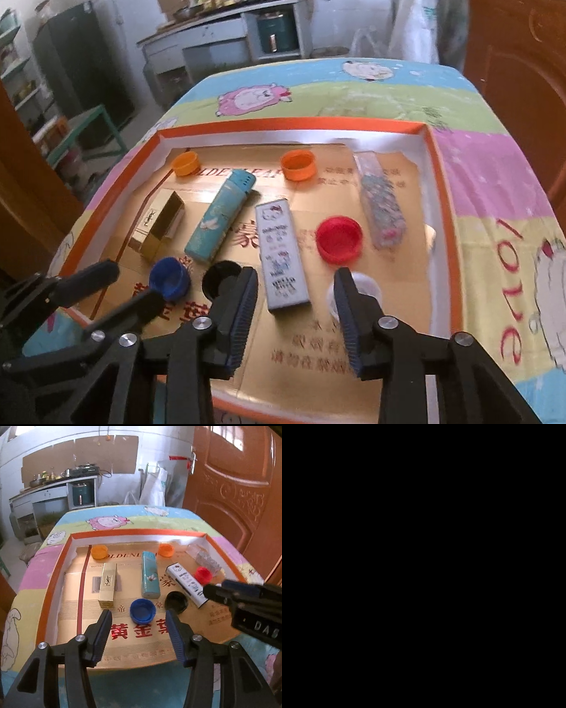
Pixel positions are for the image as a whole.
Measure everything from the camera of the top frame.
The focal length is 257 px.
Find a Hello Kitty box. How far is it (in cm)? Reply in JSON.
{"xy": [282, 255], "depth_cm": 15.6}
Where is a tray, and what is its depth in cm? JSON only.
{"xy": [439, 155], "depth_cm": 16.9}
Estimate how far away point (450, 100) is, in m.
0.294
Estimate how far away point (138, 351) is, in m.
0.060
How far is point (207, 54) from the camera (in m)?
1.621
